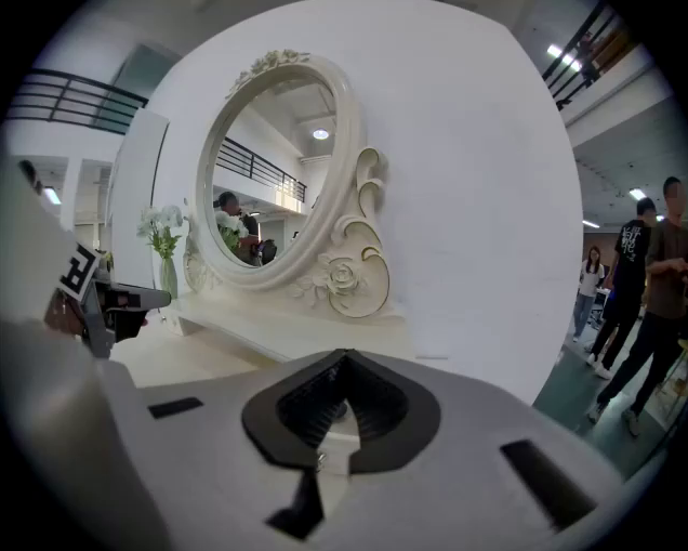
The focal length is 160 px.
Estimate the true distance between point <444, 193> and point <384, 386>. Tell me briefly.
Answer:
A string stretched from point <444, 193> to point <384, 386> would measure 31.2 centimetres.
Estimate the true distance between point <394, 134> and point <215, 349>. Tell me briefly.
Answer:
A string stretched from point <394, 134> to point <215, 349> would measure 60.8 centimetres.
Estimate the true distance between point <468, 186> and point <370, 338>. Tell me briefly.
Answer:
A string stretched from point <468, 186> to point <370, 338> would measure 32.7 centimetres.
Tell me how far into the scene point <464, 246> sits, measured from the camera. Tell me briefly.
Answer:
The camera sees point <464, 246> at a depth of 25.6 centimetres.
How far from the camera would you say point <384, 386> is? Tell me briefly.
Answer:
Point <384, 386> lies at roughly 7.0 centimetres from the camera.
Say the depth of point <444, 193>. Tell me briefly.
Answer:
Point <444, 193> has a depth from the camera of 24.5 centimetres.
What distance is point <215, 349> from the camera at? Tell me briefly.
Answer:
Point <215, 349> sits 32.0 centimetres from the camera.
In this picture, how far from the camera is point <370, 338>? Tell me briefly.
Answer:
The distance from the camera to point <370, 338> is 26.8 centimetres.
